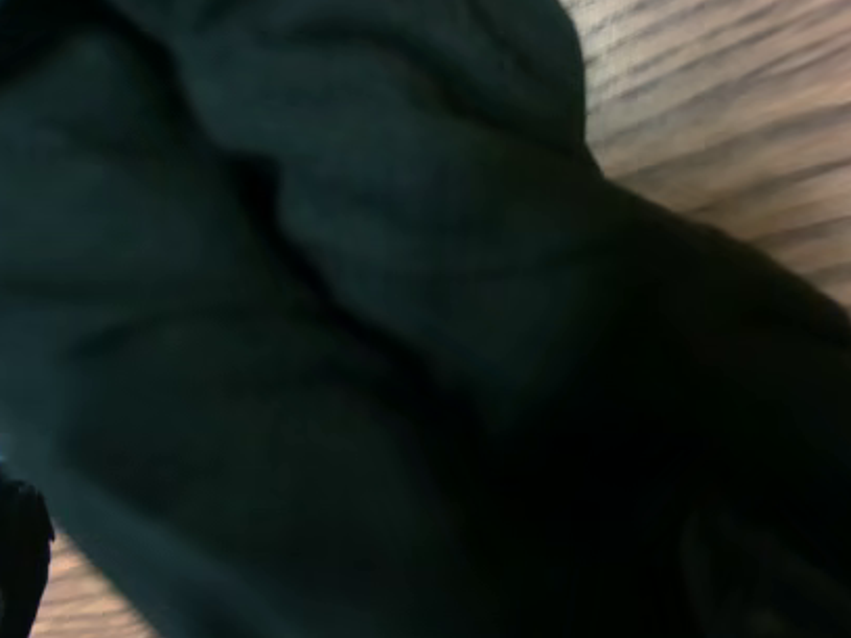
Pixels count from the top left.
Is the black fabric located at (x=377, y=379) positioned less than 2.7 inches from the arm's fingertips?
Yep
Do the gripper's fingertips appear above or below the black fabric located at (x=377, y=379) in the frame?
Below
